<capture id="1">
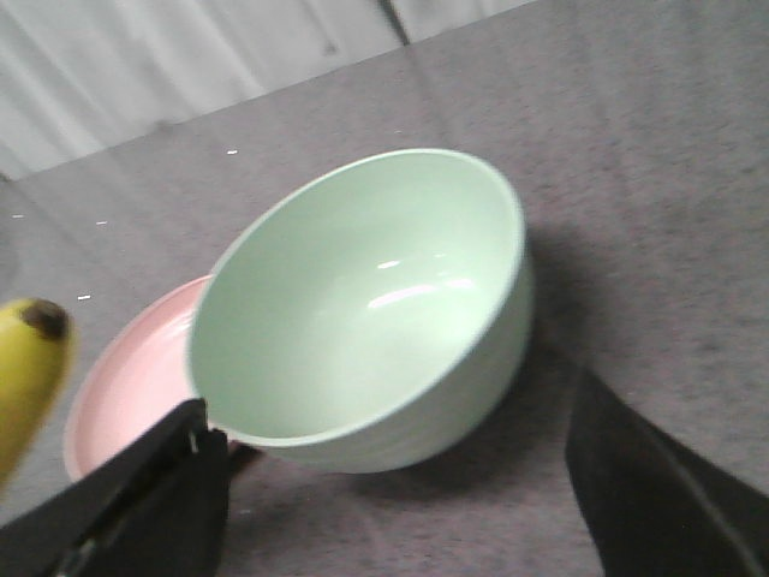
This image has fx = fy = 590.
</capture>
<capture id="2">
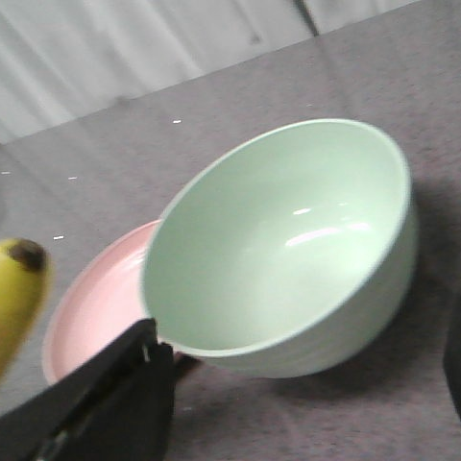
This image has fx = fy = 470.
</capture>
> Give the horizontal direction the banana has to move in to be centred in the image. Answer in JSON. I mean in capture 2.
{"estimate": "right"}
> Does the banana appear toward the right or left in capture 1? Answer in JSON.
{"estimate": "left"}
